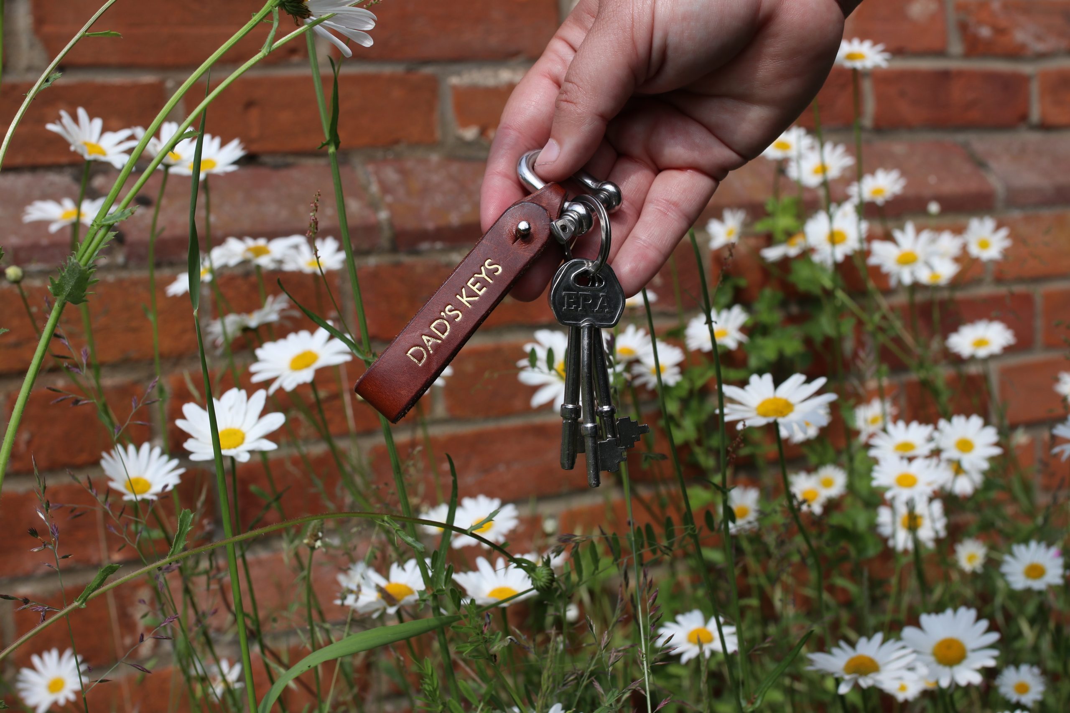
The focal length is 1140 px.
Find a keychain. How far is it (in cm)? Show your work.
Position in the image: (570, 305)
Edge pixels: (397, 420), (587, 173)
Size in the image = sqrt((587 - 397)^2 + (420 - 173)^2) = 312 px
Actual size ≈ 10.1 cm
Depth = focal length * actual size / size in the image = 1140 * 10.1 / 312 = 36.9 cm
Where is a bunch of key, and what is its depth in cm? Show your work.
Position in the image: (591, 369)
Edge pixels: (580, 258), (597, 486)
Size in the image = sqrt((597 - 580)^2 + (486 - 258)^2) = 229 px
Actual size ≈ 7.3 cm
Depth = focal length * actual size / size in the image = 1140 * 7.3 / 229 = 36.3 cm
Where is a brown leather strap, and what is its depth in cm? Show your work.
Position in the image: (460, 305)
Edge pixels: (375, 405), (561, 187)
Size in the image = sqrt((561 - 375)^2 + (405 - 187)^2) = 287 px
Actual size ≈ 9.3 cm
Depth = focal length * actual size / size in the image = 1140 * 9.3 / 287 = 36.9 cm
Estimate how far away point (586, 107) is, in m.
0.402
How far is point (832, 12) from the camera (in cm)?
42.5
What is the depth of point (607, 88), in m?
0.405
